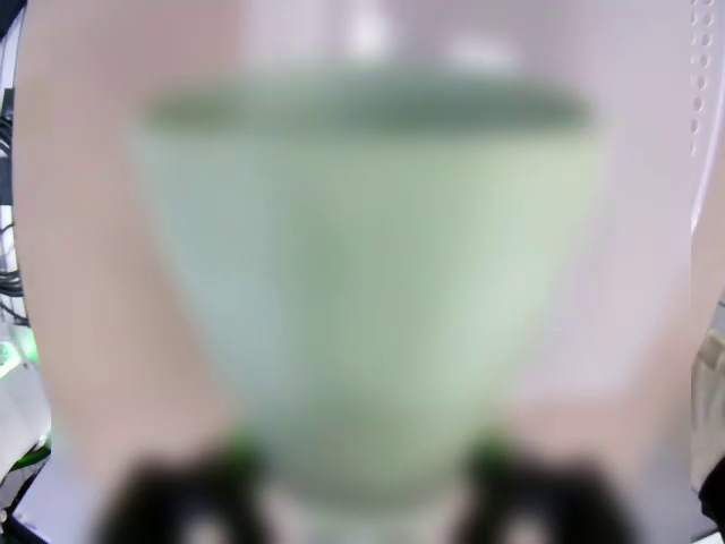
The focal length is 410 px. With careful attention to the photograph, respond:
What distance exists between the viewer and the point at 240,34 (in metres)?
0.197

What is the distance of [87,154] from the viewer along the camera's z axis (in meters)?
0.220

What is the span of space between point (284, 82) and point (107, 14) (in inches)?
5.87

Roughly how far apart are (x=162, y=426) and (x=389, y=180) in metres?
0.276

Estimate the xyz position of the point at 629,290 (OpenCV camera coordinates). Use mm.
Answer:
(195, 4, 259)

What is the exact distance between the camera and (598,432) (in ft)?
1.008

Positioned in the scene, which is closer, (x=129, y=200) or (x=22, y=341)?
(x=129, y=200)

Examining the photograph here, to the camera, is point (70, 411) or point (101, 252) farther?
point (70, 411)

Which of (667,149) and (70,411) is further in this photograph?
(70,411)

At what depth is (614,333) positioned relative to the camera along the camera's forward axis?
272 mm

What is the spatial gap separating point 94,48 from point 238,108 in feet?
0.439

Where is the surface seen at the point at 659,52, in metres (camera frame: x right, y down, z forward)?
(0.201, -0.158, 0.193)

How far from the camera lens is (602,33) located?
0.631ft

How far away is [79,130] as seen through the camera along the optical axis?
213 millimetres

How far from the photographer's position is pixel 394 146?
0.178 m

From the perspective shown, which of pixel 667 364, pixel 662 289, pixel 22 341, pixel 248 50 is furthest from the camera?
pixel 22 341

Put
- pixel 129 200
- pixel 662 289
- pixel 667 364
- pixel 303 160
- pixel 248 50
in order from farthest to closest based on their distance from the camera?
pixel 667 364 → pixel 662 289 → pixel 129 200 → pixel 248 50 → pixel 303 160

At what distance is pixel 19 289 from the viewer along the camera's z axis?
0.405 metres

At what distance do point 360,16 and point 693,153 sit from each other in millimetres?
250

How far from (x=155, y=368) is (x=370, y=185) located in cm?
22.0

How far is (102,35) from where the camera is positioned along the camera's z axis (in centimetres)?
19.0

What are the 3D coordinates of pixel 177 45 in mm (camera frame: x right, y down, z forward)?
(-111, -143, 197)

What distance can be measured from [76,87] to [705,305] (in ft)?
1.677
